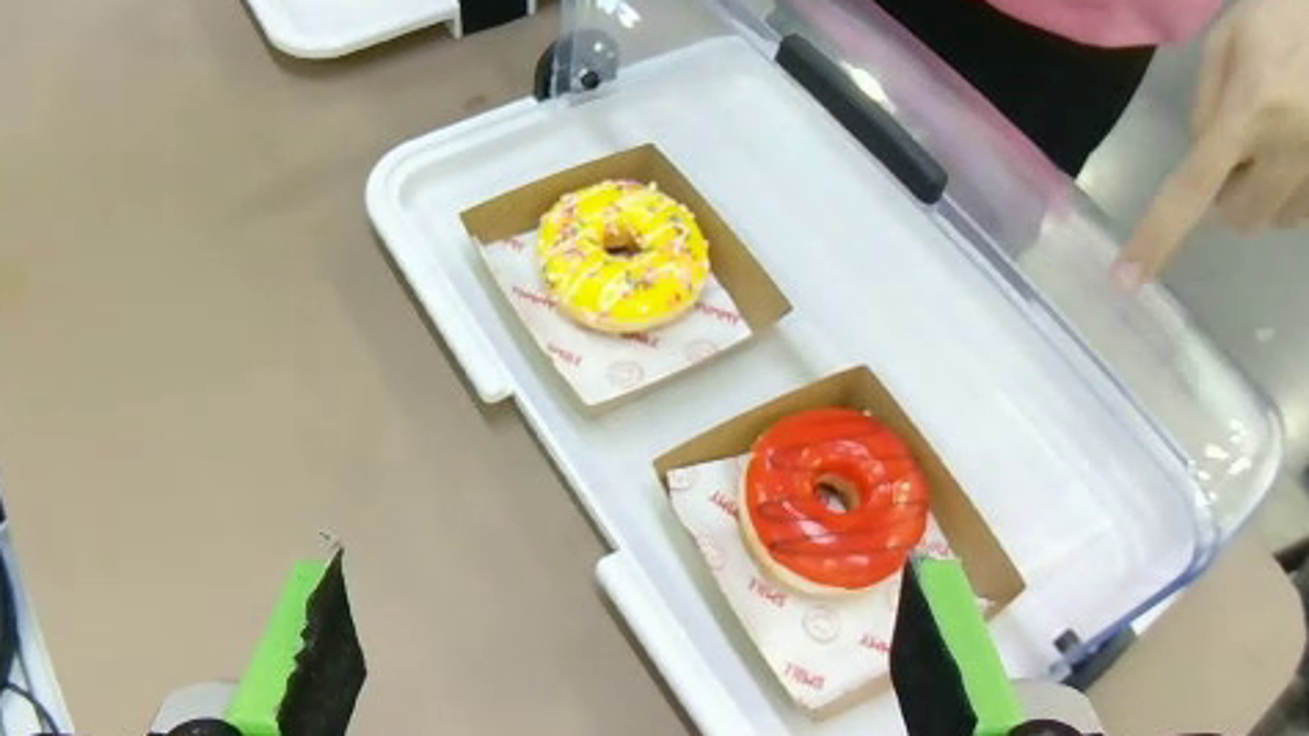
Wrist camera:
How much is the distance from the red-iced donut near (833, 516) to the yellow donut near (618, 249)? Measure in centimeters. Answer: 19.3 cm
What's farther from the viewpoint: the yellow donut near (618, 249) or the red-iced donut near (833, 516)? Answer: the yellow donut
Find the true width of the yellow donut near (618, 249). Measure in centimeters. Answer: 9.1 cm
